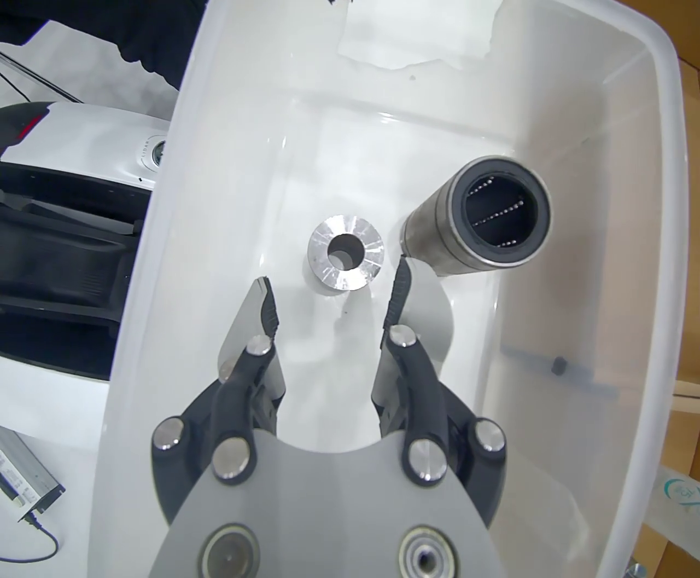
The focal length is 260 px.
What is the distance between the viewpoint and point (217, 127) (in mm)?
110

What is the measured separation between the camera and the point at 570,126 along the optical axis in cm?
14.4

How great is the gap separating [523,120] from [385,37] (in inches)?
4.11

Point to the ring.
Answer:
(346, 256)

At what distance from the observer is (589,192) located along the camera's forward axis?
0.128 m

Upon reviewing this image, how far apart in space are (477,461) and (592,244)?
0.412 ft

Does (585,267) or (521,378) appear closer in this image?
(585,267)

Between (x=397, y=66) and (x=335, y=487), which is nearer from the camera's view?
(x=335, y=487)

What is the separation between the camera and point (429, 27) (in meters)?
0.146

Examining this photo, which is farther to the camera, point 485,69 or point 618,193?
point 485,69

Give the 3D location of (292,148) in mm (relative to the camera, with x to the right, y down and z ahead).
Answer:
(-35, -88, 179)

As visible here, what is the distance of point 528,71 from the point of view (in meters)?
0.133

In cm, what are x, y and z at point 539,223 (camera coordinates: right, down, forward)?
(8.7, -2.4, 11.3)

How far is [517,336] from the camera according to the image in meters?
0.161

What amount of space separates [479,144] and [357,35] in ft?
0.360

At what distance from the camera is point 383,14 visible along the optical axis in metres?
0.145

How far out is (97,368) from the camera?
393 millimetres

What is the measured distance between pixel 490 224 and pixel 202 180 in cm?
14.2
